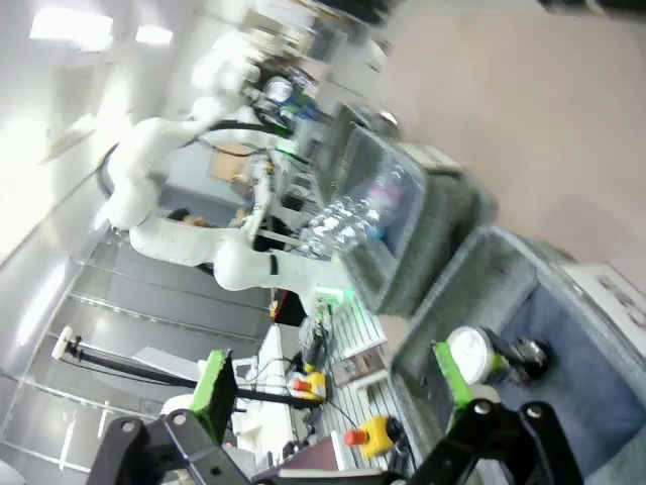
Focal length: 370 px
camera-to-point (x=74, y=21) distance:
1926 millimetres
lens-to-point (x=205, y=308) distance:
4448 millimetres
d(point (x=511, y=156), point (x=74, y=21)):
3113 millimetres
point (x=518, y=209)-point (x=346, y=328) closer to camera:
point (x=518, y=209)
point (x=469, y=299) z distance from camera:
391 millimetres
